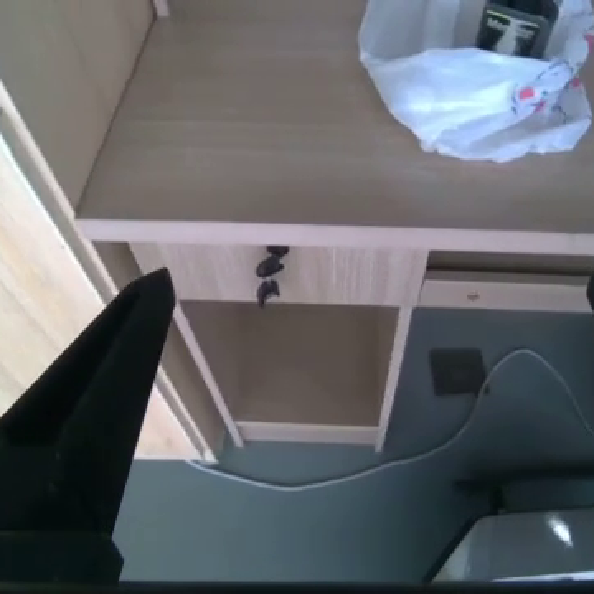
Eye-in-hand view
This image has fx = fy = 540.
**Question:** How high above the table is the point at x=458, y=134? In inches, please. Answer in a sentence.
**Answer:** Its height is 1.4 inches.

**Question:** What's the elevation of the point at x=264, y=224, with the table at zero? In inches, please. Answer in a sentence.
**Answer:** Its height is 0.0 inches.

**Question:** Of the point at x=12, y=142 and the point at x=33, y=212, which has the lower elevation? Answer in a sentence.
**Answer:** It's the point at x=33, y=212.

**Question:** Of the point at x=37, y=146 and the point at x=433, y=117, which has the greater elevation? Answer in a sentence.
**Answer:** The point at x=37, y=146 is higher.

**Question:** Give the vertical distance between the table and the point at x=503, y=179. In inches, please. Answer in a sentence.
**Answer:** Its height is 0.0 inches.

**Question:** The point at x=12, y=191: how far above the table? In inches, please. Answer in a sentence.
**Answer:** It's 2.0 inches up.

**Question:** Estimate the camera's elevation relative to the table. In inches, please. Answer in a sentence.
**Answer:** The camera is at 14.2 inches.

